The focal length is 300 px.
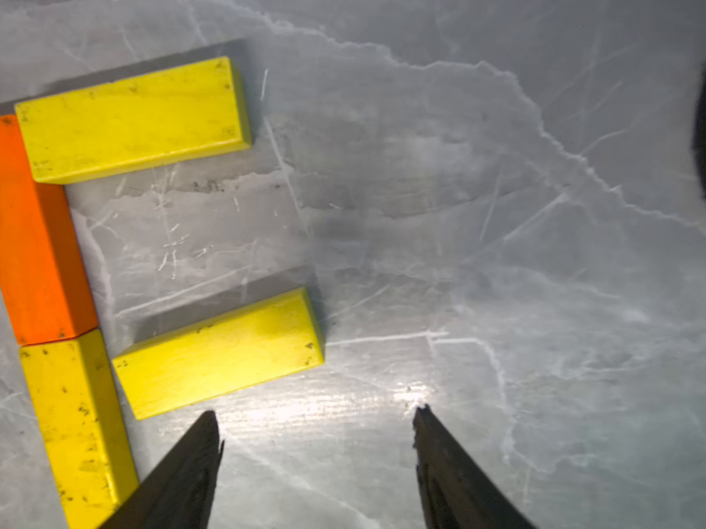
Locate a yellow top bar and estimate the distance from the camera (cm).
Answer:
(133, 120), 10.5 cm

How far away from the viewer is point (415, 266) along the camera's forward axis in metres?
0.137

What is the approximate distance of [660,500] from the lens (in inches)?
6.36

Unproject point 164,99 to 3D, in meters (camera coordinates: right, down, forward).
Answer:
(-0.072, -0.059, 0.105)

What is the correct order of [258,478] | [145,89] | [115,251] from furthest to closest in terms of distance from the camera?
[258,478] > [115,251] > [145,89]

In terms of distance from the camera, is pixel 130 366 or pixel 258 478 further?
pixel 258 478

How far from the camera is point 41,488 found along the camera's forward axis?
0.143 m

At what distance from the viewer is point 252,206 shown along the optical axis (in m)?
0.128

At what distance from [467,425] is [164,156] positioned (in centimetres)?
17.4

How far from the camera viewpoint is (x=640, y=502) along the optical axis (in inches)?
6.35

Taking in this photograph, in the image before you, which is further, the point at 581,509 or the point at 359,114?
the point at 581,509

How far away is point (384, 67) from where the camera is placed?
4.83 inches

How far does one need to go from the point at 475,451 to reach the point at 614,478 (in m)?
0.065

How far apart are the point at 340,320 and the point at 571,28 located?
14.3cm

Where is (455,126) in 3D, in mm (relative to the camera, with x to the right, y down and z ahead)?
(41, -54, 128)

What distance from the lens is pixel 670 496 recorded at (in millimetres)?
161

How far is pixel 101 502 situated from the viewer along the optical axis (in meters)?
0.130

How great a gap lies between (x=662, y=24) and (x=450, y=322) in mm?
133
